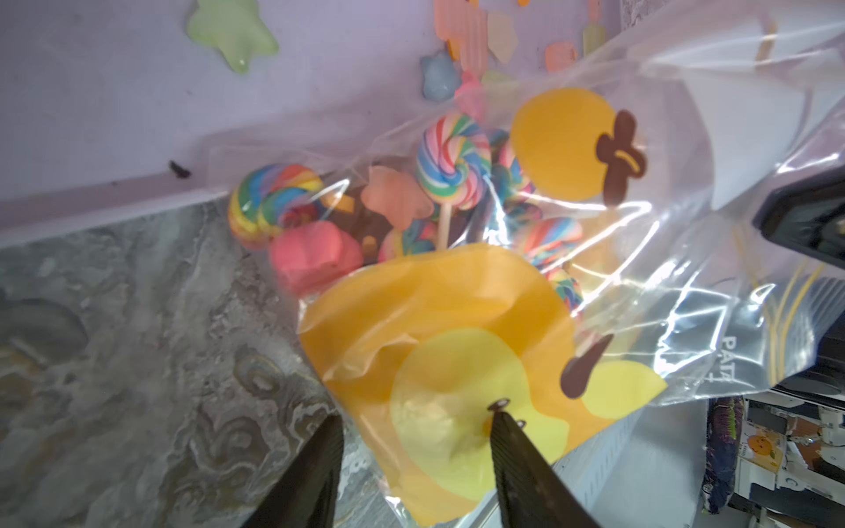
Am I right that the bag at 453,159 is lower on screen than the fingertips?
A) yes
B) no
B
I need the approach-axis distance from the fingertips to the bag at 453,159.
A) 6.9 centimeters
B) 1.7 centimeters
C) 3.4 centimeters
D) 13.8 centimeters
B
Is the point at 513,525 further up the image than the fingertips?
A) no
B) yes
A
